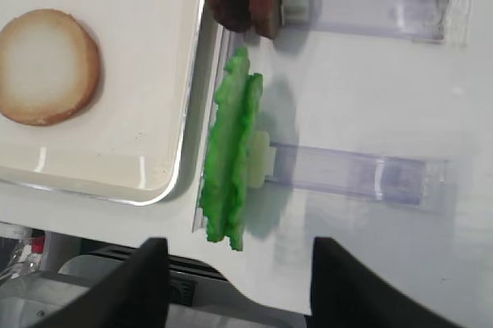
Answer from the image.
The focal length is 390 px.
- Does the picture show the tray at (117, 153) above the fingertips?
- yes
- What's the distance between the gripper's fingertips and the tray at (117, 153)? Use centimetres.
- roughly 24.0 centimetres
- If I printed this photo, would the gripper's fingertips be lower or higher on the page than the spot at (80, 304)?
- higher
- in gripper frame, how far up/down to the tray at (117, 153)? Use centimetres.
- down 3.2 centimetres
